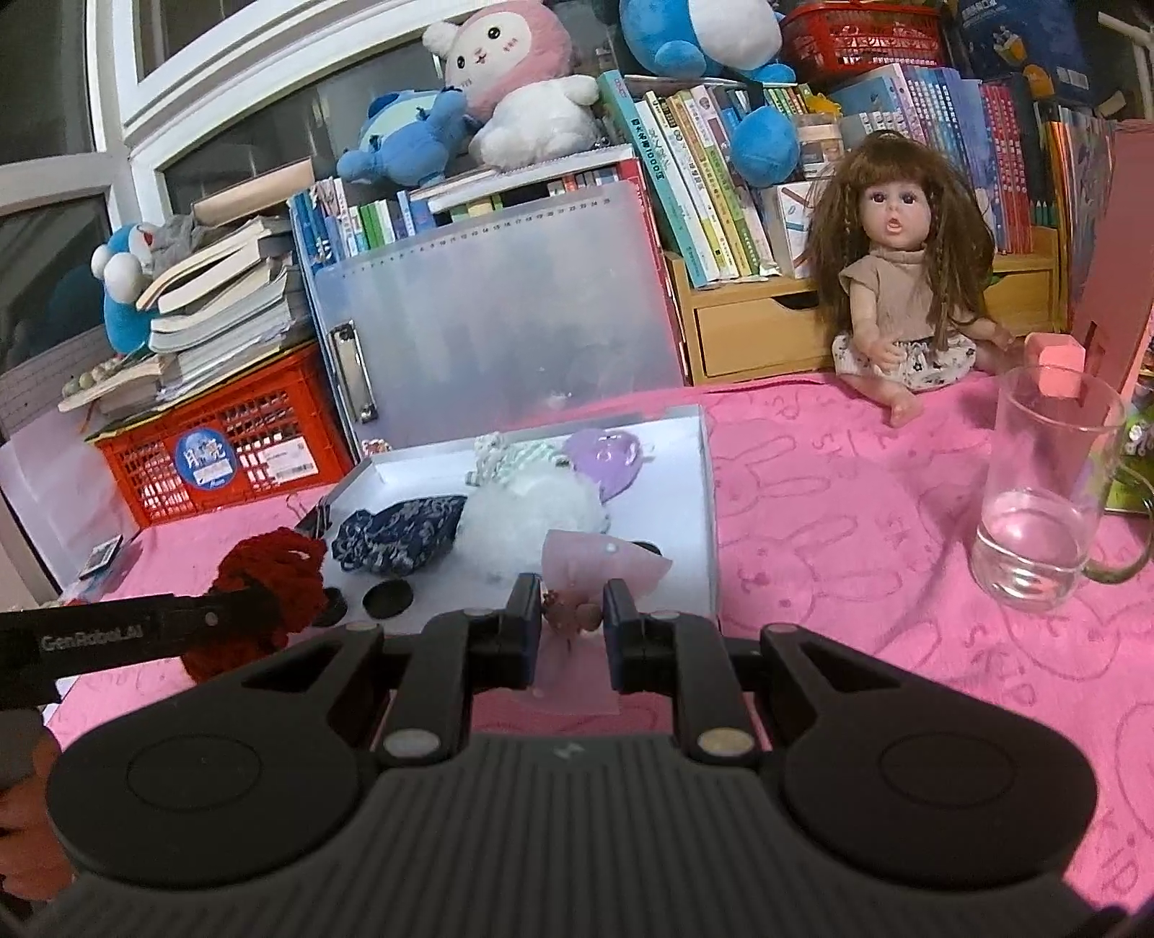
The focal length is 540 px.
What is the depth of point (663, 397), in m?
0.50
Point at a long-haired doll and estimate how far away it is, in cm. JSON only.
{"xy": [899, 249], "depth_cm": 38.0}
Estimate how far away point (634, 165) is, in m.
0.44
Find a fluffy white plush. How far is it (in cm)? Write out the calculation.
Position in the image: (503, 529)
Endpoints: (454, 554), (598, 490)
Span in pixels = √((598 − 454)² + (554 − 490)²) = 158 px
True span ≈ 9.4 cm
Depth = focal length × true span ÷ span in pixels = 540 × 9.4 ÷ 158 = 32.1 cm
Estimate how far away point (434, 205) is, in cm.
47.6
